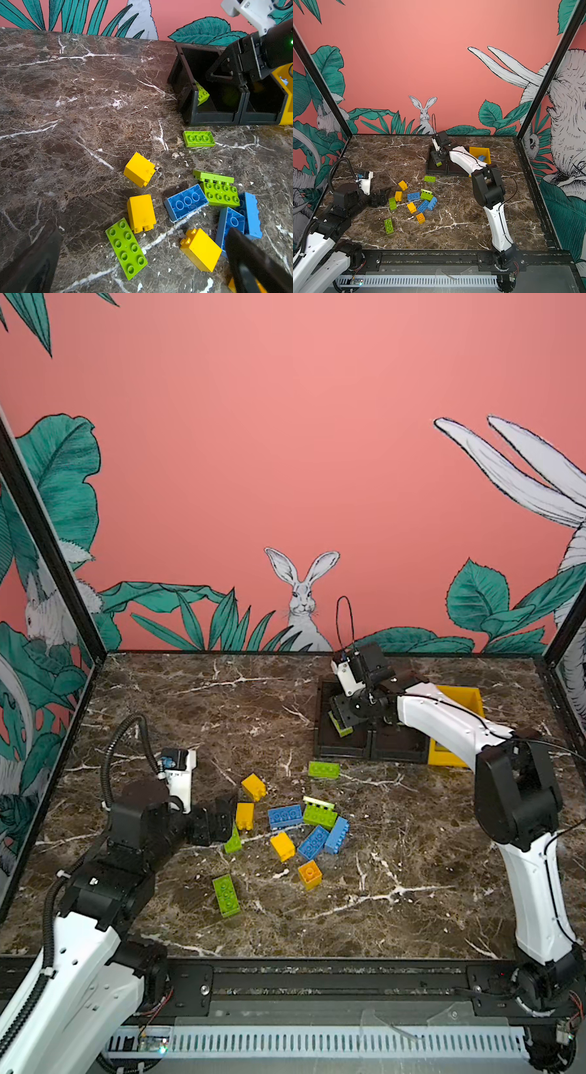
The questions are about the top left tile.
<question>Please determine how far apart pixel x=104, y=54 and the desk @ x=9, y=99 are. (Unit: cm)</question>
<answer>24.0 cm</answer>
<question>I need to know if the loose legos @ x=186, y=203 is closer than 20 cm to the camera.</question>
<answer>no</answer>
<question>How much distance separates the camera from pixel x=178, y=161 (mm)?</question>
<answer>333 mm</answer>
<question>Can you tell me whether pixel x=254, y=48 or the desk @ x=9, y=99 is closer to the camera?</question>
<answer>pixel x=254, y=48</answer>
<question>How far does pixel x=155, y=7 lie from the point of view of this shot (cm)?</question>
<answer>48.4 cm</answer>
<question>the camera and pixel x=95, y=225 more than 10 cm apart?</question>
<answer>yes</answer>
